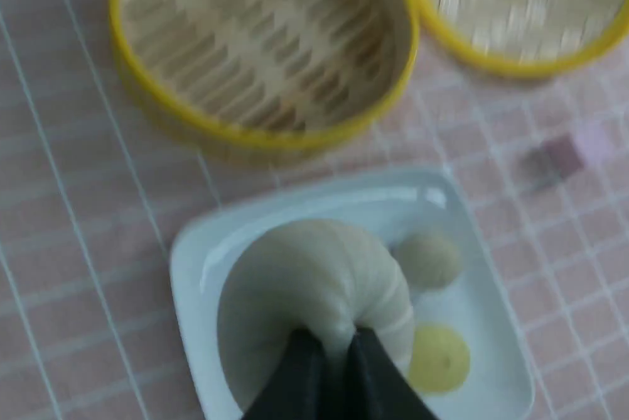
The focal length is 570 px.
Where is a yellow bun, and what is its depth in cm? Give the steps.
Position in the image: (440, 356)
Opposite edges: (439, 324), (439, 393)
Apparent size = 393 − 324 = 69 px
Actual size ≈ 4.6 cm
Distance = focal length × actual size / apparent size = 570 × 4.6 / 69 = 38.0 cm
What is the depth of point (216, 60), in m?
0.39
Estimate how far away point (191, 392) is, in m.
0.37
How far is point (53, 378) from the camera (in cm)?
34.9
